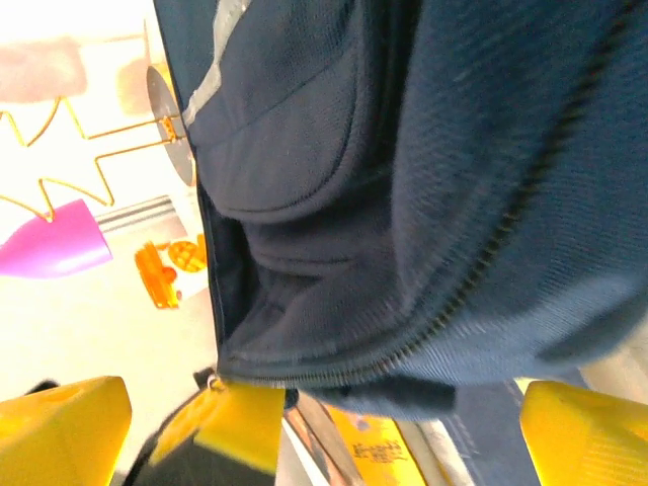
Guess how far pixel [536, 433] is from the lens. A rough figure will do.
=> 3 inches
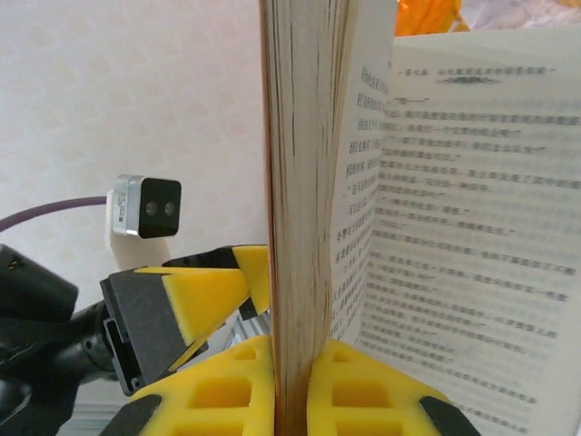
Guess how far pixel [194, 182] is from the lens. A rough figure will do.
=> 24 inches
